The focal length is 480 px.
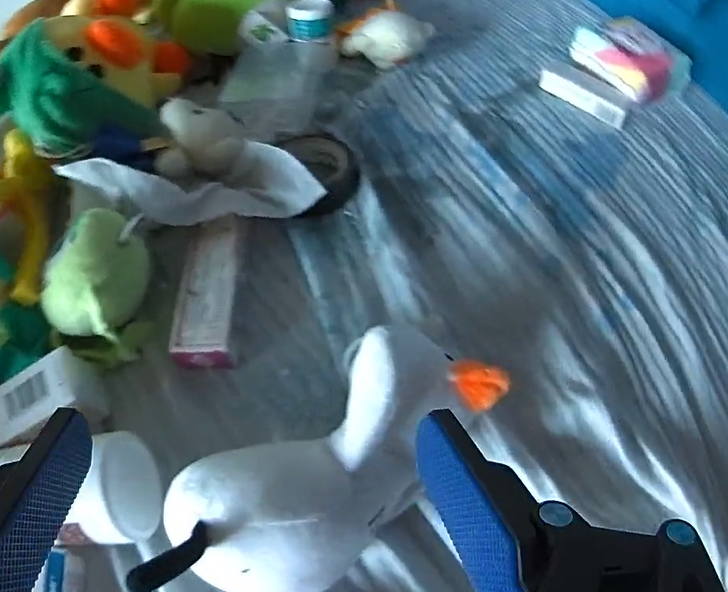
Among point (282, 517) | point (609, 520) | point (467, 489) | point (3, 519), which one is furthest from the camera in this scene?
point (609, 520)

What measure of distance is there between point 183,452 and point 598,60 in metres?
0.39

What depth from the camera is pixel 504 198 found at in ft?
0.91

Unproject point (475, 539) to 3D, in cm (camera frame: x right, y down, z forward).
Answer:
(2.3, 4.5, 8.2)

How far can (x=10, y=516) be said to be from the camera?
0.06 m

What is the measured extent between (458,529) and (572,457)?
12.5cm

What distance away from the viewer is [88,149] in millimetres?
260

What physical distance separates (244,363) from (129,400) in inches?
2.35

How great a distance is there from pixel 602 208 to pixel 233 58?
1.004 ft

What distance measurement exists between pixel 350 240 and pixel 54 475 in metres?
0.20

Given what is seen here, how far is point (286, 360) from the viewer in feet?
0.73

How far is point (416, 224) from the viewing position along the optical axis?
0.873ft

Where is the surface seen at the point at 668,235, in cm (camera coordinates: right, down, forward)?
(19.3, -3.4, 25.7)

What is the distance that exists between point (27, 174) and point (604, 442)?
0.36 metres

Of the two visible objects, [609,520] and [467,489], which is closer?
[467,489]

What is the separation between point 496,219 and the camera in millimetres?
266

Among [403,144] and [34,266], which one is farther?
[403,144]

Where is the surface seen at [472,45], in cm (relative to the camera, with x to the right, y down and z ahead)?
(10.6, -21.5, 38.0)

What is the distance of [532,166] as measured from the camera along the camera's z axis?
290 millimetres

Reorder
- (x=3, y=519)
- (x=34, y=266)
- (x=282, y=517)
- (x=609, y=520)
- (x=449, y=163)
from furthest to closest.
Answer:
(x=449, y=163) → (x=34, y=266) → (x=609, y=520) → (x=282, y=517) → (x=3, y=519)

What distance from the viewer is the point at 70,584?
14.9 cm

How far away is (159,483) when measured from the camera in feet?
0.61
